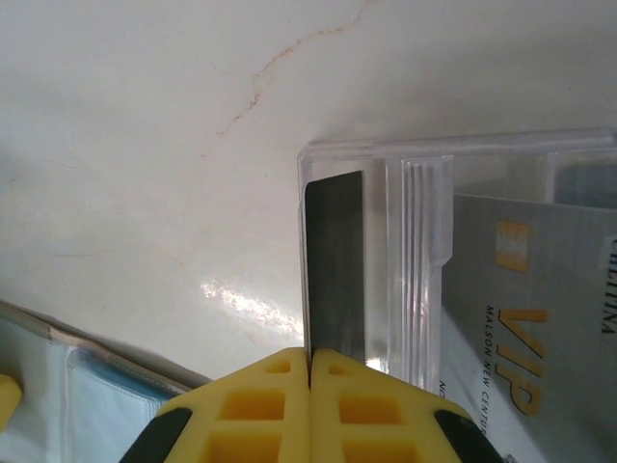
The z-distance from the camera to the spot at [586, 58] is 0.107 meters.
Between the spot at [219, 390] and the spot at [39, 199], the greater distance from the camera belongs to the spot at [39, 199].
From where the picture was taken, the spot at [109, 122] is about 0.167 meters away.
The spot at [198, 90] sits 0.149 meters from the camera.
